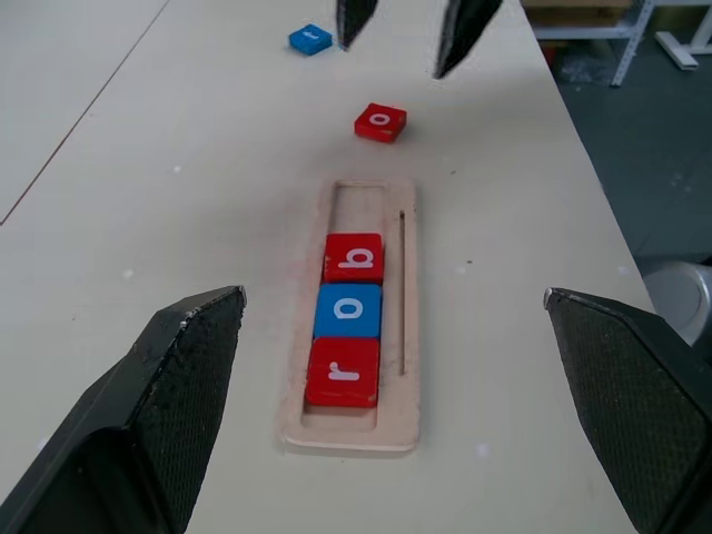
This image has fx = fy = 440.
Give the depth of point (487, 315) relative to the camera. Measure in millimeters. Roughly is fine. Don't use digits.
=> two hundred thirteen millimetres
Find the depth of the blue block seen at (310, 39). Measure in millimeters. Roughly is fine. Don't use digits.
=> three hundred eighty-one millimetres
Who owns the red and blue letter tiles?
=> I can't tell from the photo who owns the letter tiles.
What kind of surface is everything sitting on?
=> A white tabletop
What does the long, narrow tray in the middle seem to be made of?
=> Light-colored wood
Using depth, how far is point (487, 315) from the blue block seen at (310, 39), in millimeters? Roughly is fine. Don't use digits.
=> two hundred ninety-eight millimetres
